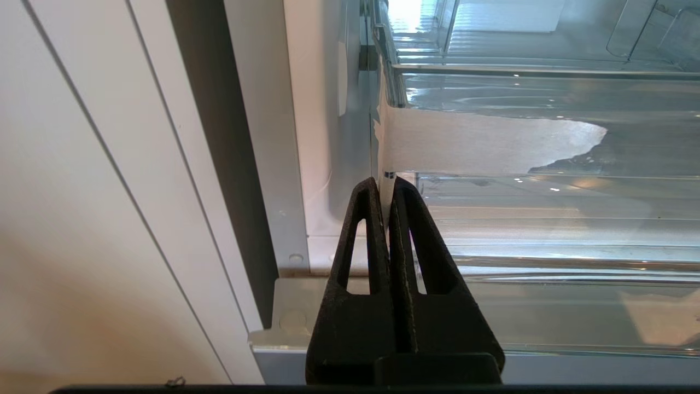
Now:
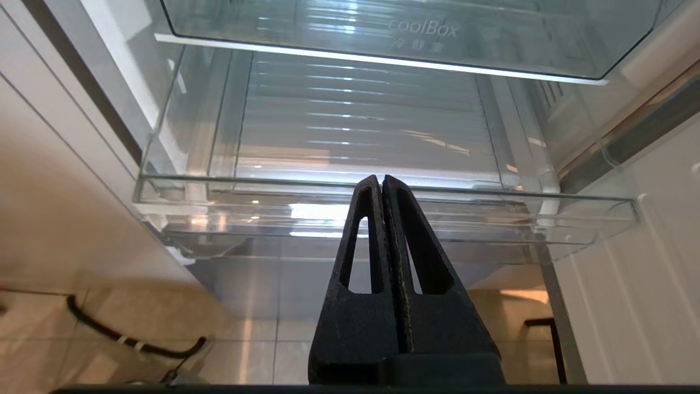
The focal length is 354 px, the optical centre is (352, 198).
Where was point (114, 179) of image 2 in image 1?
[207, 269]
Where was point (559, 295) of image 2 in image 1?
out of view
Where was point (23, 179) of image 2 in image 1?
[82, 263]
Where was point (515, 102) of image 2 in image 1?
out of view
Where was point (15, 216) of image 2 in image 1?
[57, 324]
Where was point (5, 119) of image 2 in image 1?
[82, 153]
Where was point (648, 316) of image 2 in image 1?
out of view
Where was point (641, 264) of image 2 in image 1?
out of view
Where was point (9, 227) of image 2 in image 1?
[46, 340]
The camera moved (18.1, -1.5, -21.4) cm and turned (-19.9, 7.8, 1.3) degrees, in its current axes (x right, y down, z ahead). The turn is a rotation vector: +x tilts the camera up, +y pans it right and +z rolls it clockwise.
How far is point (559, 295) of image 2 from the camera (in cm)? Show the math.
In image 1: out of view, so can't triangulate
Depth by eye ≈ 44.0 cm
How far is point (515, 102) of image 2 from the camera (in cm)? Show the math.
In image 1: out of view, so can't triangulate
Depth by eye ≈ 54.1 cm
